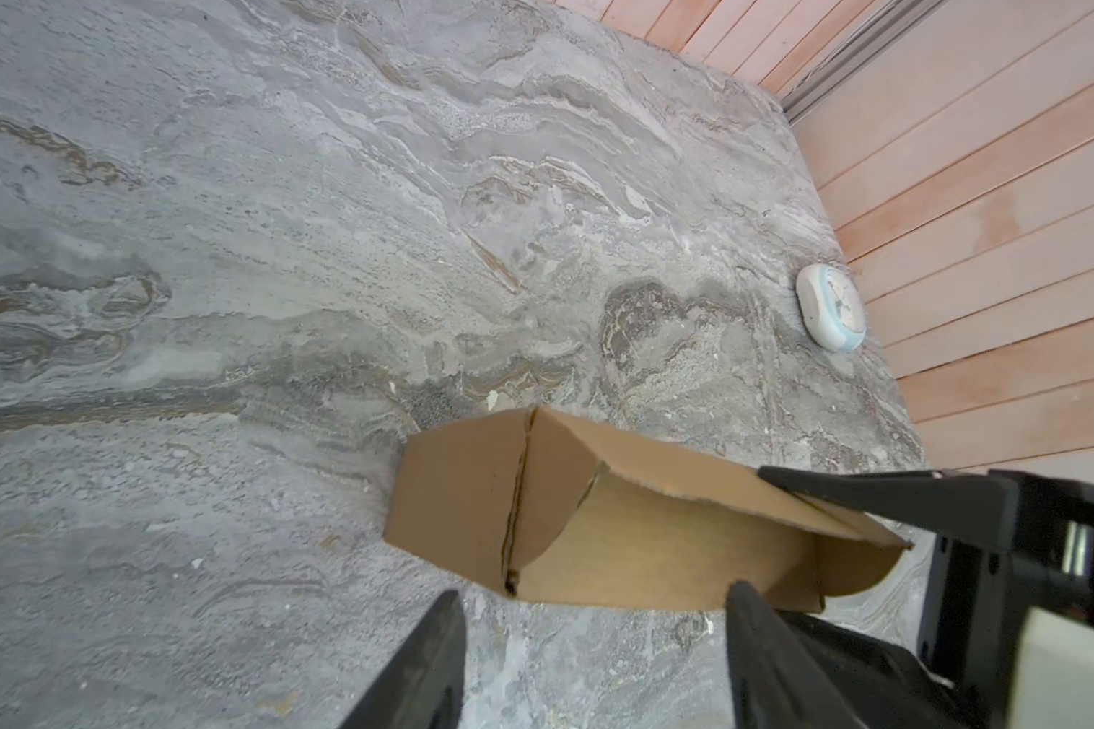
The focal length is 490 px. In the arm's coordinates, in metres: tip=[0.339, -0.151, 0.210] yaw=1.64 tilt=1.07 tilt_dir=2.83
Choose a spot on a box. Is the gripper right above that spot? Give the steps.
Box: pixel (563, 509)
Going straight down, the gripper lands at: (366, 614)
Offset right in the image: about 0.006 m
Offset up in the image: about 0.022 m
Image right, in the arm's axes = (cos(yaw), sin(yaw)) = (cos(1.64), sin(1.64)) = (-0.069, 0.998)
Image up, in the arm's axes = (-sin(yaw), cos(yaw)) = (-0.998, -0.069)
Move = offset right * image right + offset up * image up = 0.006 * (-0.069, 0.998) + 0.022 * (-0.998, -0.069) = (-0.022, 0.004) m
Target = tip + move = (0.339, -0.151) + (-0.022, 0.004) = (0.317, -0.147) m
Distance to move = sqrt((-0.022)^2 + 0.004^2) = 0.022 m
Lined up (within 0.02 m)? 0.022 >= 0.02, so no
